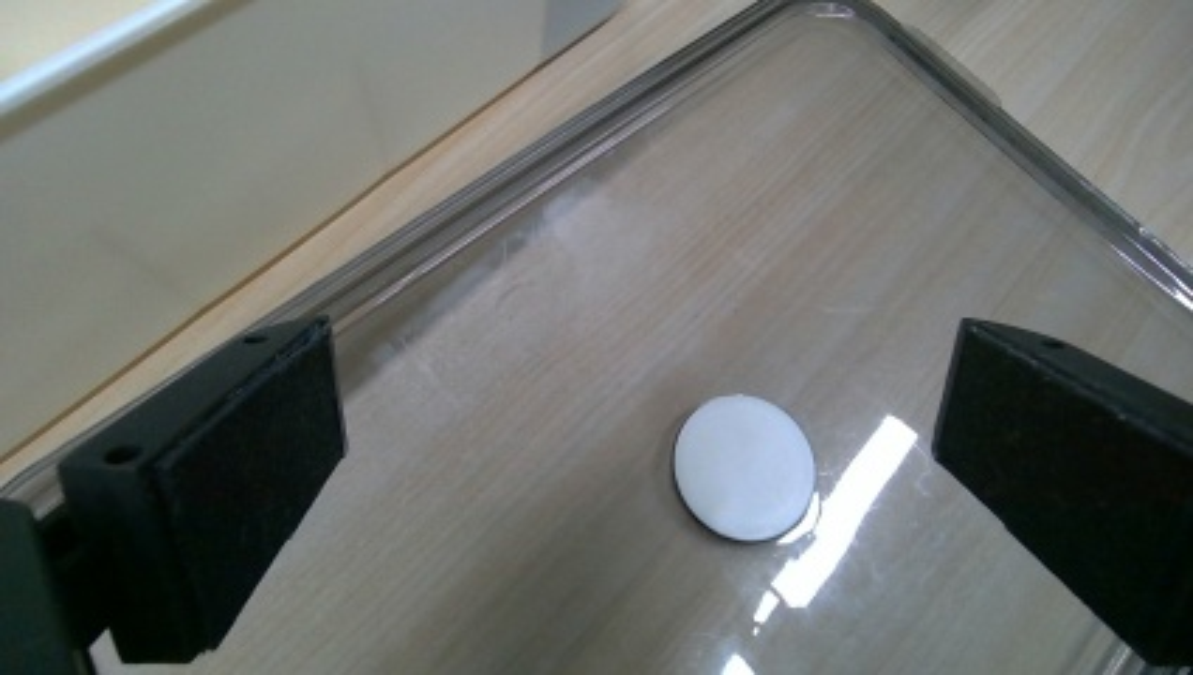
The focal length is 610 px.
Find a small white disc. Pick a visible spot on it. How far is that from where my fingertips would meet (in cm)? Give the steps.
Where the fingertips would meet: pixel (650, 348), depth ≈ 11.2 cm
Small white disc: pixel (744, 451), depth ≈ 15.0 cm
Forward = object depth − fingertip depth = 15.0 − 11.2 = 3.8 cm
Right of the fingertips ≈ 2.6 cm
Down from the fingertips ≈ 2.6 cm
Straight-line distance = √(forward² + right² + down²) = √(3.8² + 2.6² + 2.6²) = 5.3 cm
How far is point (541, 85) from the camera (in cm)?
18.8
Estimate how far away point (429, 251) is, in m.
0.165
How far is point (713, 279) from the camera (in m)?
0.172
